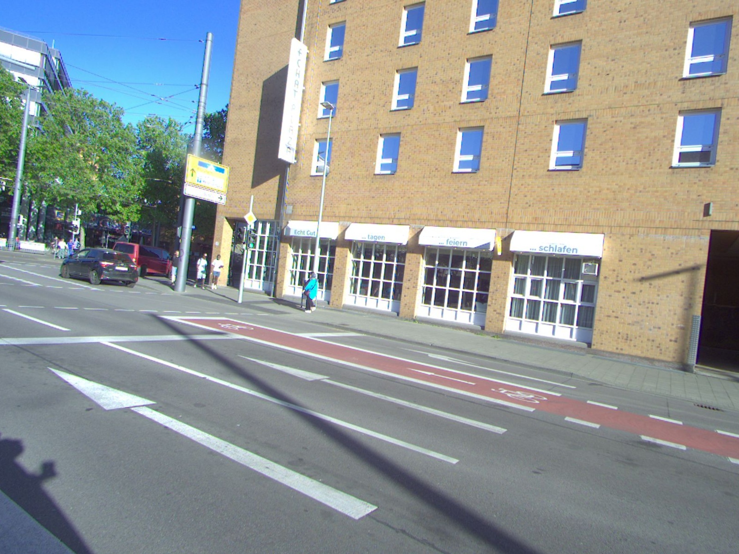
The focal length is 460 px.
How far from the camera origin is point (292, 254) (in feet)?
77.5

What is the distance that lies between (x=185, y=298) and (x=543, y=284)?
14466mm

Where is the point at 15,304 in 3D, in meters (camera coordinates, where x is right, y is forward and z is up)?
(-8.29, 11.22, -0.63)

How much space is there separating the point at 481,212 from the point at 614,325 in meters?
6.27

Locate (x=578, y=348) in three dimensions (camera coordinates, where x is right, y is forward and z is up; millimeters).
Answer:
(7213, 15300, -2391)

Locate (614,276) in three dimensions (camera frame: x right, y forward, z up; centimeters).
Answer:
(822, 1486, 2)

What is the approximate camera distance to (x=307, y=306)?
18641mm

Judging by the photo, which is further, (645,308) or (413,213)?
(413,213)

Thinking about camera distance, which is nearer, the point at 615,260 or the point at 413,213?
the point at 615,260

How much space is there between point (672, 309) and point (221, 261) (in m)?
20.6

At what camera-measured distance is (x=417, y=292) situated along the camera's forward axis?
62.9 feet

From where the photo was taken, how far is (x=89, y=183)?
56932 mm

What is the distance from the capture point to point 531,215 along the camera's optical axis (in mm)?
16577

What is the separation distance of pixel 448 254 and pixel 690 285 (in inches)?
343

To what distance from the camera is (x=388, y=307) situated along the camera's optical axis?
794 inches

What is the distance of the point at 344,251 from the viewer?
2143 cm

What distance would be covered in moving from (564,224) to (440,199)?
16.7 ft

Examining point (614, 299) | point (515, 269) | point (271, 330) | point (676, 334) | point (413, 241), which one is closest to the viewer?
point (271, 330)

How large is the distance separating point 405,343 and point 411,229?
23.1 feet

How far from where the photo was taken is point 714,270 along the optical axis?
2452 cm

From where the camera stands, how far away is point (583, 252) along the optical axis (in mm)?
15124

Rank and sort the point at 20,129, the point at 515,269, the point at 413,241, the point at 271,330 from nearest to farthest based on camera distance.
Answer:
1. the point at 271,330
2. the point at 515,269
3. the point at 413,241
4. the point at 20,129
